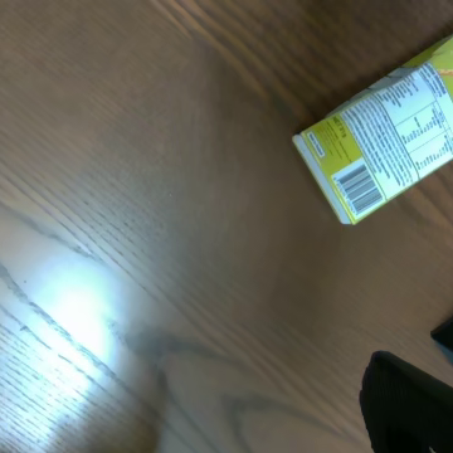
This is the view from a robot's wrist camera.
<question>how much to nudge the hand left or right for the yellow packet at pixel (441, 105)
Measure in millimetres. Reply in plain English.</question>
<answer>191 millimetres to the right.</answer>
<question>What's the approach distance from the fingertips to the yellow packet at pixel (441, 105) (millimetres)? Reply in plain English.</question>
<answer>I'd say 225 millimetres.</answer>
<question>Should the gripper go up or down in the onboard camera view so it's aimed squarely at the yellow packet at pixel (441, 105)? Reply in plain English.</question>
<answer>In the picture, up.</answer>
